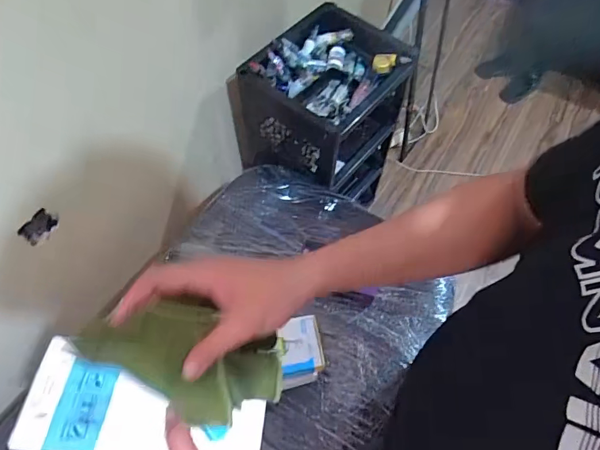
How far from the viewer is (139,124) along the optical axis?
5.692 ft

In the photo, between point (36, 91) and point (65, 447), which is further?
point (36, 91)

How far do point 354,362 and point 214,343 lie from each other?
54.3cm

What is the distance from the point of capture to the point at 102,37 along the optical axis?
1.407 metres

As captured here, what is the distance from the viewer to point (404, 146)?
1836mm

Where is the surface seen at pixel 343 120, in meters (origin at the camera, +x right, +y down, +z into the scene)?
(0.100, -0.234, 0.974)

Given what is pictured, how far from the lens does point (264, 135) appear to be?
1130 mm

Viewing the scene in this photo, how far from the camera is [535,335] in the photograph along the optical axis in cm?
39.3

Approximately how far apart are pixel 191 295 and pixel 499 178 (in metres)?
0.306

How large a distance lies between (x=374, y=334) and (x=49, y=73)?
4.500 ft

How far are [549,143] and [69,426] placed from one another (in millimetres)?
2051

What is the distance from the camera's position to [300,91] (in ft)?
3.419

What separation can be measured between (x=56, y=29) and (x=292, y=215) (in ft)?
3.257

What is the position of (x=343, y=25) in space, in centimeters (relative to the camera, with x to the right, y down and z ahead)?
(11.5, -51.6, 111.2)

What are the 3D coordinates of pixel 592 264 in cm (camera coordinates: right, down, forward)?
(16.9, 2.3, 24.1)

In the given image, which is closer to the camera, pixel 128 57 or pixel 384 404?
pixel 384 404

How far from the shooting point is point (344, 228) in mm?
1023

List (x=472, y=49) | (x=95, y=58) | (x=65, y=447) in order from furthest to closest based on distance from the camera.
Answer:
(x=472, y=49)
(x=95, y=58)
(x=65, y=447)

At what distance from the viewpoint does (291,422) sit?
0.787 metres

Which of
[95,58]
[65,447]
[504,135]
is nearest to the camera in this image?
[65,447]

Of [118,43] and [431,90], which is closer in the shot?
[118,43]

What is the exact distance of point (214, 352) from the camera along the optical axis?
359mm

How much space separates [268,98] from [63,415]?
78.3 cm
